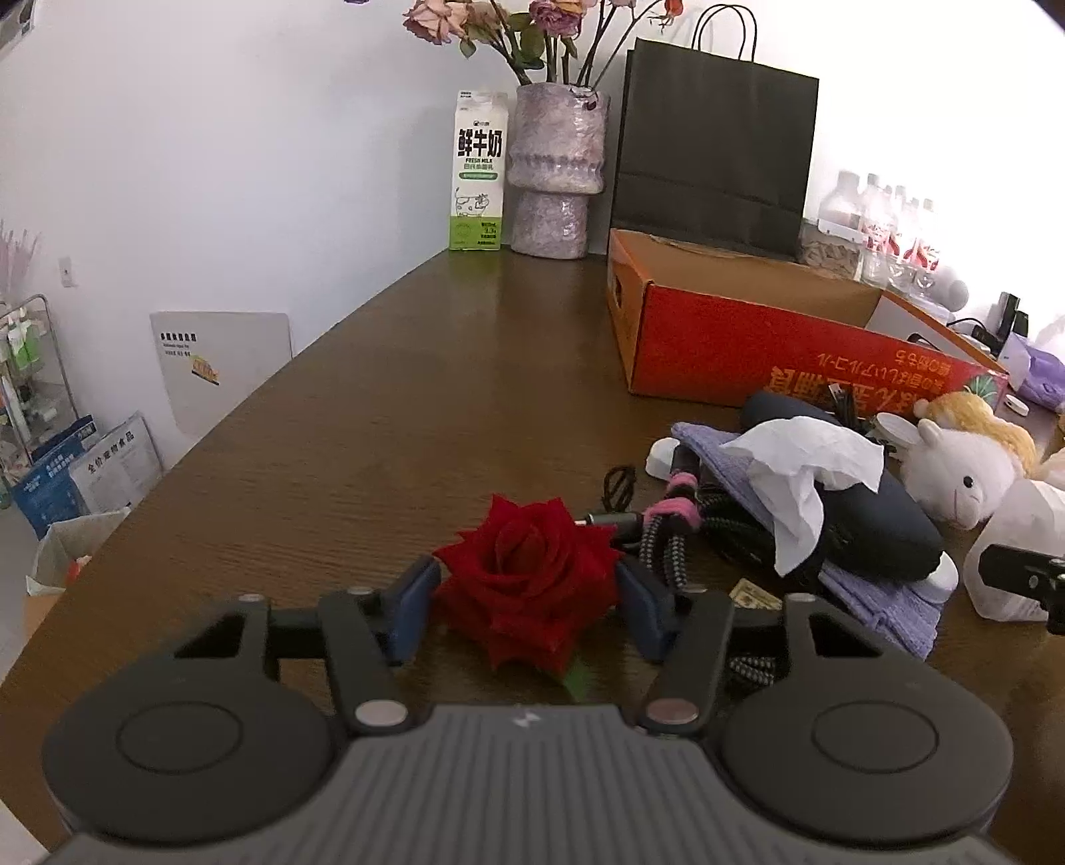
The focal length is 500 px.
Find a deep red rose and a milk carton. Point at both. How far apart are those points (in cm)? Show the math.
Deep red rose: at (530, 581), depth ~ 13.1 cm
Milk carton: at (478, 148), depth ~ 57.3 cm
Gap across the image ~ 43.5 cm
Depth gap = 57.3 - 13.1 = 44.2 cm
Distance = sqrt(gap across the image**2 + depth gap**2) = sqrt(43.5**2 + 44.2**2) = 62.0 cm
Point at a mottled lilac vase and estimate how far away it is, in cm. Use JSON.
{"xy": [560, 121], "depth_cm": 52.1}
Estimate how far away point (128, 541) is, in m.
0.165
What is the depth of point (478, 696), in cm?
13.4
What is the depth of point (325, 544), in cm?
18.2
